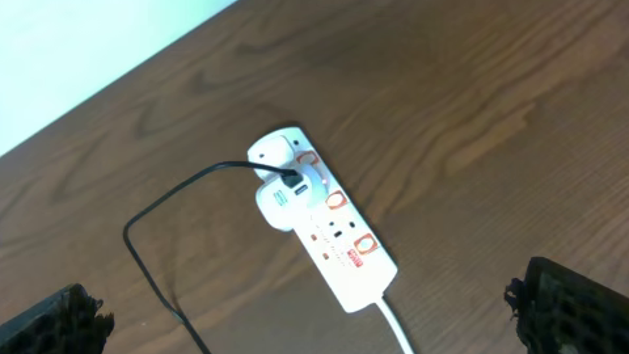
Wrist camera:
The vector from the socket seen at (325, 231) to the spot at pixel (150, 5) has a length of 346 mm.
The depth of the socket seen at (325, 231) is 438 mm.
Of the spot at pixel (326, 325) and the spot at pixel (81, 117), the one in front from the camera's view is the spot at pixel (326, 325).
As far as I can tell, the spot at pixel (150, 5) is 502 mm from the camera.
Of the spot at pixel (402, 300) and the spot at pixel (232, 75), the one sitting further away is the spot at pixel (232, 75).
The range from the camera to the spot at pixel (568, 197) is 438 mm.
In the real scene, the spot at pixel (556, 119) and the spot at pixel (81, 117) are separated by 582 mm, point to point.
